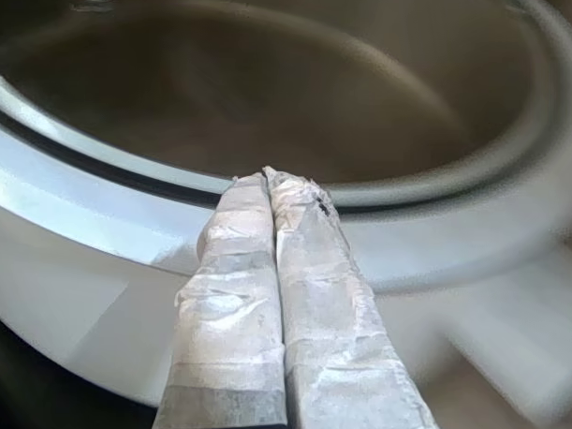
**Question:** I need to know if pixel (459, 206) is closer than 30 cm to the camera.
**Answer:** Yes

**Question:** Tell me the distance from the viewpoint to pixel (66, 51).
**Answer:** 36.8 cm

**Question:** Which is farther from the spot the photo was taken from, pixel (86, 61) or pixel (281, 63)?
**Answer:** Pixel (281, 63)

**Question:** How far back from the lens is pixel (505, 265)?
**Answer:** 21.1 cm

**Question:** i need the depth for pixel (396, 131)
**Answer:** 40.3 cm

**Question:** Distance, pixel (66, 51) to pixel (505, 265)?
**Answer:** 28.9 cm

